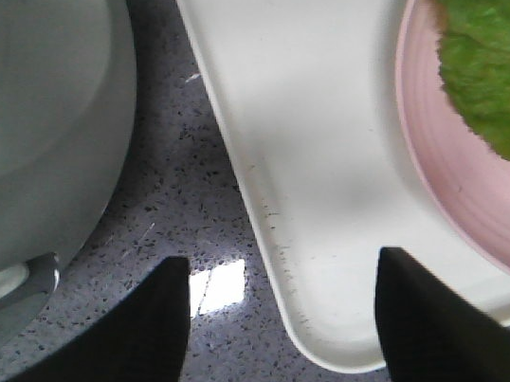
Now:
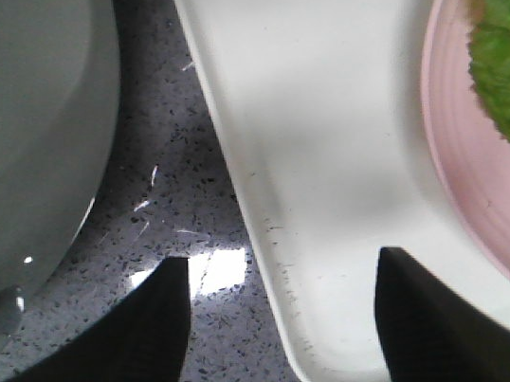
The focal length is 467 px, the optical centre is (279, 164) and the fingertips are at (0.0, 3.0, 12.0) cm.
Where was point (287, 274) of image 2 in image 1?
[284, 255]
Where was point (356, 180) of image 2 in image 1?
[345, 173]
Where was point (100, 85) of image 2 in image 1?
[119, 88]
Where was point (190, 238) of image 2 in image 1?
[197, 225]
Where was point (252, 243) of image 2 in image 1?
[253, 226]
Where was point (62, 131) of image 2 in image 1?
[85, 128]
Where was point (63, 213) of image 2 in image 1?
[87, 199]
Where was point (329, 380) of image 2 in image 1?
[323, 349]
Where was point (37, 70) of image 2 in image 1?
[64, 74]
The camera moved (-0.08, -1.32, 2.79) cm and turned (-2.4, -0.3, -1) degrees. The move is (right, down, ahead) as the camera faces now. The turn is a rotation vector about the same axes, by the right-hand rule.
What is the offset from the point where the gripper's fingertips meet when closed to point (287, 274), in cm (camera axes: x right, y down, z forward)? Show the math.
Same point in image 1: (284, 255)
Lens distortion: small
With the camera's turn undone = (284, 255) rotated by (2.4, 0.3, 1) degrees = (285, 235)
Parallax in y = 235 − 274 = -39 px
Pixels from centre = 235 − 164 = 71 px
Depth = (focal length × move down − pixels from centre × move ahead) / parallax = (467 × (-1.32) − 71 × 2.79) / (-39) = (-616.44 − 198.09) / (-39) = -814.53 / (-39) = 20.9 cm
Right of the camera = (x − centre x) × depth / focal length = (287 − 279) × 20.9 / 467 = 0.4 cm
Down from the camera = (y − centre y) × depth / focal length = (274 − 164) × 20.9 / 467 = 4.9 cm
From the fingertips = (right, down, depth) − fingertips = (0.4, 4.9, 20.9) − (0.0, 3.0, 12.0) = (0.4, 1.9, 8.9) cm
Would closing now pinch that exact spot? no
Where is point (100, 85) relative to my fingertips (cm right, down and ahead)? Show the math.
Same point in image 1: (119, 88)
Lens distortion: small
With the camera's turn undone = (119, 88) rotated by (2.4, 0.3, 1) degrees = (122, 65)
Parallax in x = 122 − 100 = 22 px
Pixels from centre = 122 − 279 = -157 px
Depth = (focal length × move right − pixels from centre × move ahead) / parallax = (467 × (-0.08) − (-157) × 2.79) / 22 = (-37.36 − (-438.03)) / 22 = 400.67 / 22 = 18.2 cm
Right of the camera = (x − centre x) × depth / focal length = (100 − 279) × 18.2 / 467 = -7.0 cm
Down from the camera = (y − centre y) × depth / focal length = (85 − 164) × 18.2 / 467 = -3.1 cm
From the fingertips = (right, down, depth) − fingertips = (-7.0, -3.1, 18.2) − (0.0, 3.0, 12.0) = (-7.0, -6.1, 6.2) cm
Would closing now pinch that exact spot? no
